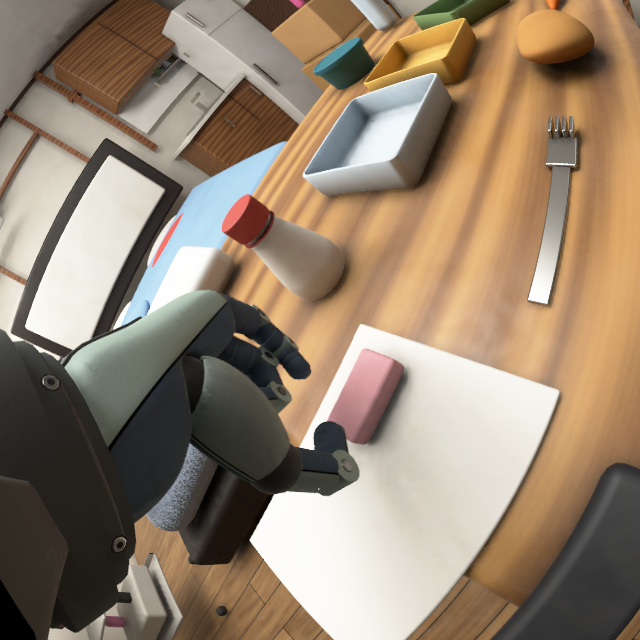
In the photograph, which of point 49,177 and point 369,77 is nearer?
point 369,77

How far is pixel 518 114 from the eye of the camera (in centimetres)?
17.7

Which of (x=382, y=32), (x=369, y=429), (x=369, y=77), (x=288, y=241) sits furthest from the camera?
(x=382, y=32)

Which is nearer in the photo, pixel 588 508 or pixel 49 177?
pixel 588 508

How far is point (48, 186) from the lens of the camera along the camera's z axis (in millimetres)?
1945

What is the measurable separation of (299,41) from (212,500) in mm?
2624

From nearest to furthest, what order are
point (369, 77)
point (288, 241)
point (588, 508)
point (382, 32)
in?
point (588, 508)
point (288, 241)
point (369, 77)
point (382, 32)

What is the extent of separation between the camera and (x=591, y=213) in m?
0.12

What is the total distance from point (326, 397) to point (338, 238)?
0.14 m

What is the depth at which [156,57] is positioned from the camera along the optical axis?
187.9 centimetres

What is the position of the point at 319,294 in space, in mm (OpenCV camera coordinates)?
(0, -20, 241)

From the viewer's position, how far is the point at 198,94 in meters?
2.28

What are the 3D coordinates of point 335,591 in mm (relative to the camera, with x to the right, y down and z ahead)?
(9, 154, 132)

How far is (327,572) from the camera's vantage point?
14.1cm

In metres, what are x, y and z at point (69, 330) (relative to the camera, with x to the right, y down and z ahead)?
(-2.116, 0.089, 2.074)

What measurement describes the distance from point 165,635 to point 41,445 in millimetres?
1935

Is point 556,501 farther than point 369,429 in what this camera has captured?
No

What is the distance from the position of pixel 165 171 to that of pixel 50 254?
1387 millimetres

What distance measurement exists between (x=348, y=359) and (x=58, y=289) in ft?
9.18

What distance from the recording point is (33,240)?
1.98 m

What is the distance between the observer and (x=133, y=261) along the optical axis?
7.734 feet

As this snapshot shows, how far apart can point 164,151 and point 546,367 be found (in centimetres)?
341.6

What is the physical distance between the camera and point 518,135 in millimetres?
172
